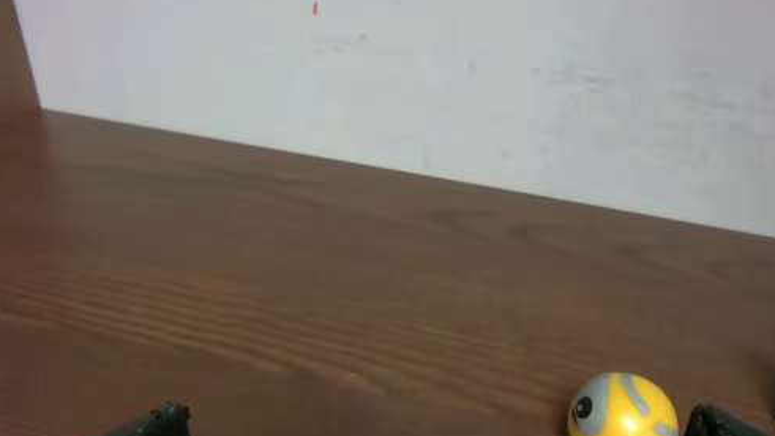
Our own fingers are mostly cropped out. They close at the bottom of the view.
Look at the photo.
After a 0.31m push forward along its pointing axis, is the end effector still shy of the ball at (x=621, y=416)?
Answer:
No.
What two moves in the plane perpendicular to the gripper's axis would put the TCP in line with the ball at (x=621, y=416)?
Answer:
You'd move 99mm right and 120mm down.
